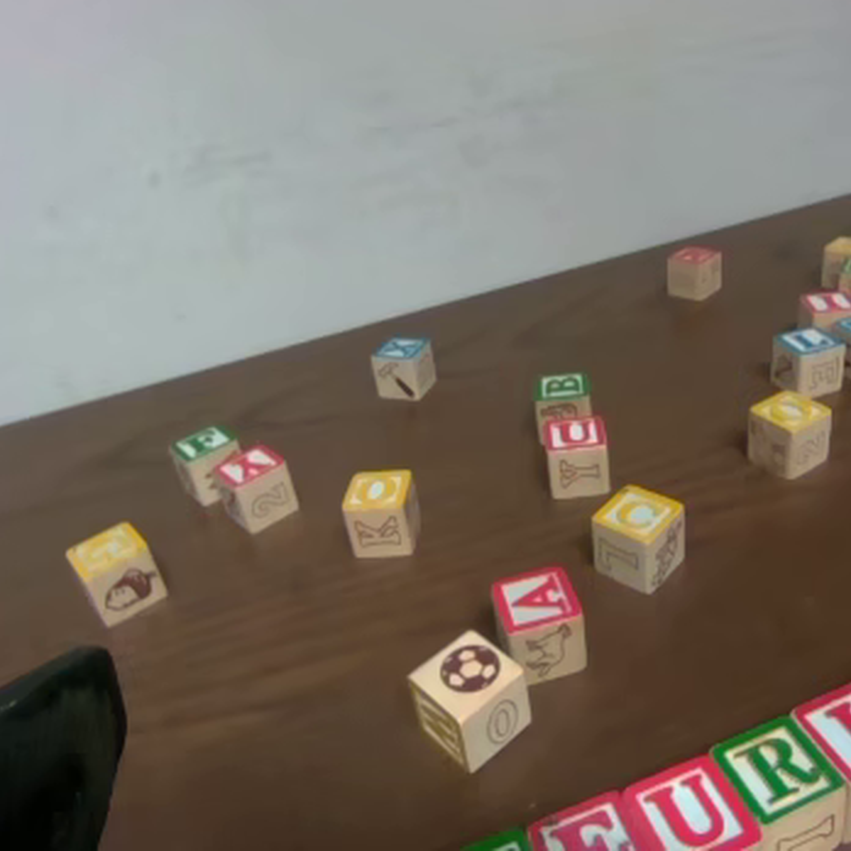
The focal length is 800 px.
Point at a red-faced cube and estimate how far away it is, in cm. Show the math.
Location: (539, 615)
Endpoints: (527, 573), (553, 677)
Apparent span = sqrt((553 - 527)^2 + (677 - 573)^2) = 107 px
Physical span ≈ 4.1 cm
Depth = focal length * physical span / apparent span = 800 * 4.1 / 107 = 30.7 cm
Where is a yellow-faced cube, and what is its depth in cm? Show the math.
Location: (788, 421)
Endpoints: (789, 392), (789, 478)
Apparent span = 478 - 392 = 86 px
Physical span ≈ 4.4 cm
Depth = focal length * physical span / apparent span = 800 * 4.4 / 86 = 40.9 cm
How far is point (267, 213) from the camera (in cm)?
57.0
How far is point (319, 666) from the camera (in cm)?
33.0
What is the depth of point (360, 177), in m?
0.584
